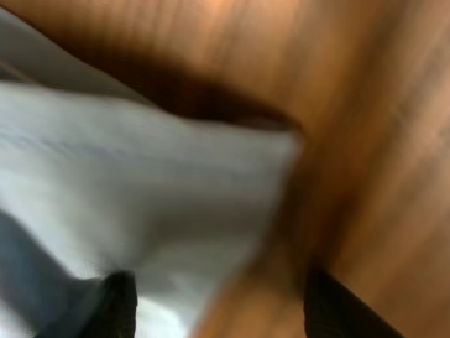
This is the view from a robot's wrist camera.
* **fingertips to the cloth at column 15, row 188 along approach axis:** 1.0 cm
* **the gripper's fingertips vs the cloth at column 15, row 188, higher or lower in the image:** lower
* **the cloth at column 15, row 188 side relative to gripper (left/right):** left
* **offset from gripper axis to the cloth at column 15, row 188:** 4.8 cm to the left and 2.2 cm up
